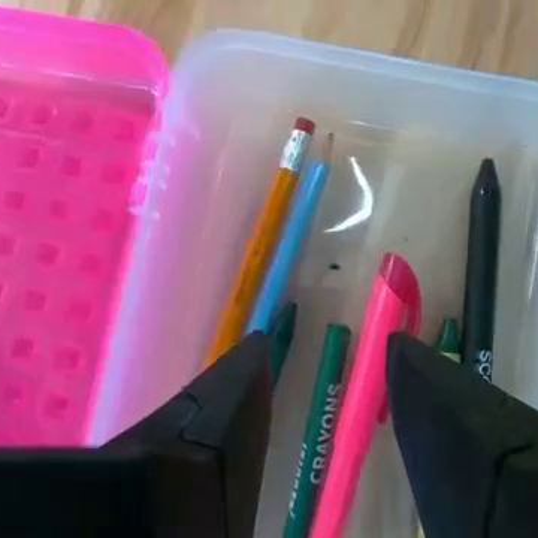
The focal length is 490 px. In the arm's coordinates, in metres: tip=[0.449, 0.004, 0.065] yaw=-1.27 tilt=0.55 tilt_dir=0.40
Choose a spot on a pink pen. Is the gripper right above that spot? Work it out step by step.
Pink pen: at (366, 380)
Where the gripper would land: (333, 362)
Error right in the picture ~ 0.011 m
Error up in the picture ~ -0.006 m
Picture right, in the arm's axes = (cos(yaw), sin(yaw)) = (cos(-1.27), sin(-1.27)) = (0.296, -0.955)
Picture up, in the arm's axes = (-sin(yaw), cos(yaw)) = (0.955, 0.296)
Move = error right * picture right + error up * picture up = 0.011 * (0.296, -0.955) + (-0.006) * (0.955, 0.296) = (-0.002, -0.012) m
Target = tip + move = (0.449, 0.004) + (-0.002, -0.012) = (0.447, -0.008) m
Distance to move = sqrt((-0.002)**2 + (-0.012)**2) = 0.012 m
Lined up (within 0.02 m)? 0.012 < 0.02, so yes
